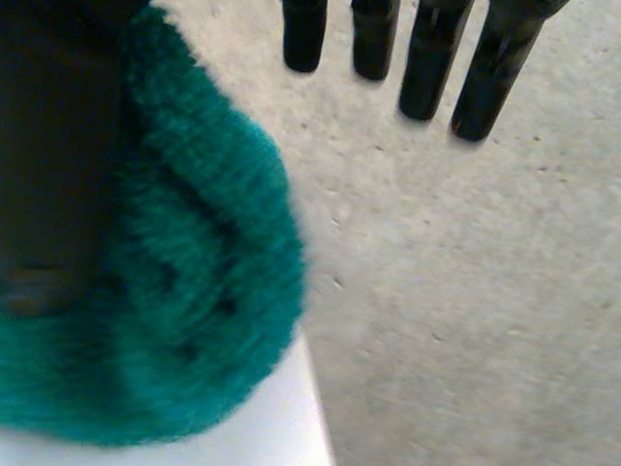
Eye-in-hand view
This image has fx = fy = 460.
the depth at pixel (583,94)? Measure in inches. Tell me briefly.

In this image, the depth of pixel (583,94) is roughly 20.8 in.

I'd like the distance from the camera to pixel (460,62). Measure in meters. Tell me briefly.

The z-distance from the camera to pixel (460,62) is 0.495 m.

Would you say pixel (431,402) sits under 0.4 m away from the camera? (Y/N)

N

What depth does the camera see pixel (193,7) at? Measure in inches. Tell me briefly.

From the lens, pixel (193,7) is about 17.3 in away.

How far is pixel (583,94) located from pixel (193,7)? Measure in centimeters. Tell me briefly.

A straight line from pixel (583,94) to pixel (193,7) would be 44.3 cm long.

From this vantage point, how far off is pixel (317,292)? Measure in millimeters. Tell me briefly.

Looking through the camera, pixel (317,292) is about 576 mm away.

